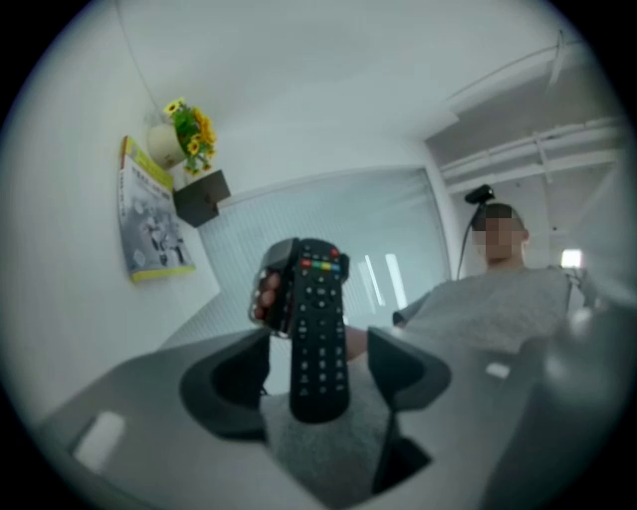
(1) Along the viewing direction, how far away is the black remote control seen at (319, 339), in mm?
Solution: I'd say 98 millimeters.
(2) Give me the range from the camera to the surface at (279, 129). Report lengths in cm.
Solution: Somewhere near 57 centimeters.
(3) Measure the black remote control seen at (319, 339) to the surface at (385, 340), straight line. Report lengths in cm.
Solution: Best guess: 5 centimeters.
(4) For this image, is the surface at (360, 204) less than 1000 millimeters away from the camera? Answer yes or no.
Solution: Yes
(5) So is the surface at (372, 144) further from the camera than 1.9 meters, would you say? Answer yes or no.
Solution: No
